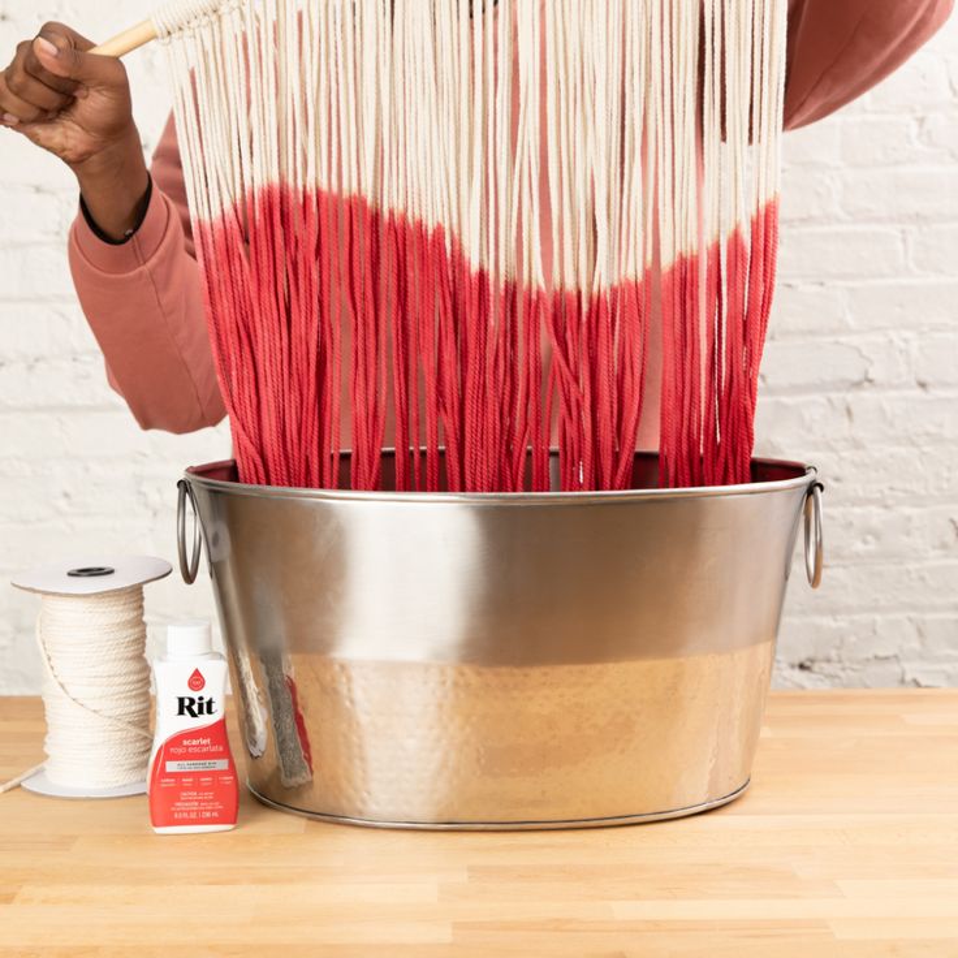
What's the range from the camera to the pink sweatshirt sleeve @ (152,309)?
Around 76.9 inches.
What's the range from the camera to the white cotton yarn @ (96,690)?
Around 64.6 inches.
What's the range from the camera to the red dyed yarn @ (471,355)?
Around 60.8 inches.
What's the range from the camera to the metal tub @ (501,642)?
Around 58.5 inches.
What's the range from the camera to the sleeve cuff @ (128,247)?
Around 73.1 inches.
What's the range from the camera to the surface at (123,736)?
Around 65.3 inches.
